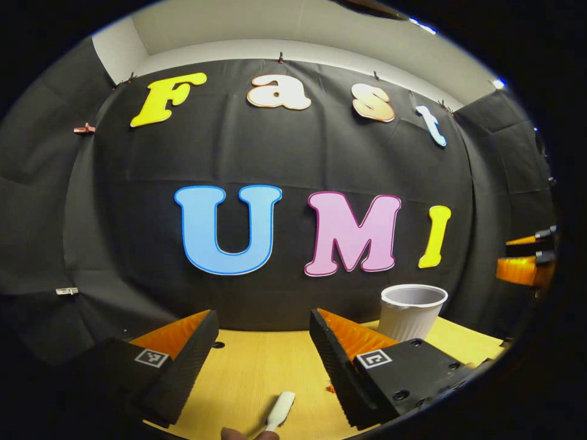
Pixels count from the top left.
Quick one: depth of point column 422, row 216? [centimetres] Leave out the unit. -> 64.5
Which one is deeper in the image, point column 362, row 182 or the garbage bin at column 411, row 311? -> point column 362, row 182
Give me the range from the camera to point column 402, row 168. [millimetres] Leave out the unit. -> 640
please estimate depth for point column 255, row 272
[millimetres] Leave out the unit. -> 546
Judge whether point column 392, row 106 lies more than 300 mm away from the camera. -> yes
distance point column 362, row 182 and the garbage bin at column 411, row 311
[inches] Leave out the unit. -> 18.4
